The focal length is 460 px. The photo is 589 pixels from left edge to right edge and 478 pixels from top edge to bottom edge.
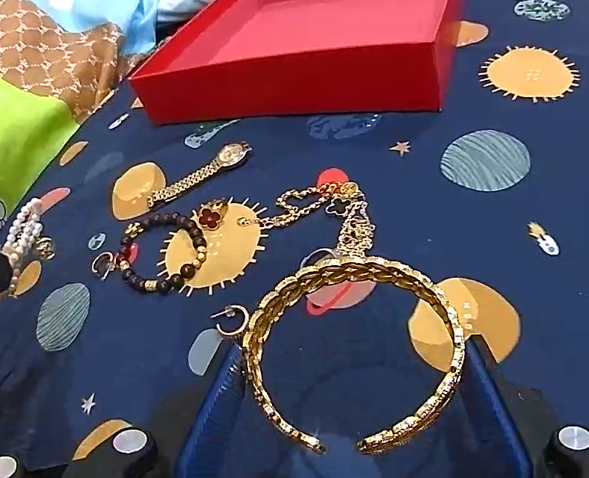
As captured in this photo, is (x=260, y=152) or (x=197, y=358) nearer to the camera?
(x=197, y=358)

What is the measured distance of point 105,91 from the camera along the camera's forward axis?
486 mm

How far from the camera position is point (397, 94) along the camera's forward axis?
27.2 centimetres

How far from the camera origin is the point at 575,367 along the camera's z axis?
0.153 meters

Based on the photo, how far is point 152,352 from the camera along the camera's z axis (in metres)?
0.227

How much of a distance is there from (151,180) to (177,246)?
0.259ft

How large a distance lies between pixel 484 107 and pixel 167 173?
0.221m

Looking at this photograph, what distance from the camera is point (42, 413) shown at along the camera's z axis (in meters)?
0.223

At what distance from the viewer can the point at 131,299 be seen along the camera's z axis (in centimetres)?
25.7

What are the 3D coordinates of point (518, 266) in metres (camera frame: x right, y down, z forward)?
(0.100, 0.012, 0.191)

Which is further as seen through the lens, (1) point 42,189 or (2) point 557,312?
(1) point 42,189

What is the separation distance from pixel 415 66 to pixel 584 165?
0.113 metres

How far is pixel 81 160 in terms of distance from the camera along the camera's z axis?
0.391 m

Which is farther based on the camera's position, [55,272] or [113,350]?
[55,272]

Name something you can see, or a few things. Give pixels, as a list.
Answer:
- gold woven cuff bangle [350,353]

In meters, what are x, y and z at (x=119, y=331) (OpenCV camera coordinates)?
(-0.099, 0.051, 0.244)

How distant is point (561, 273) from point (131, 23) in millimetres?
542

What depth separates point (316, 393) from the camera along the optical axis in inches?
7.33
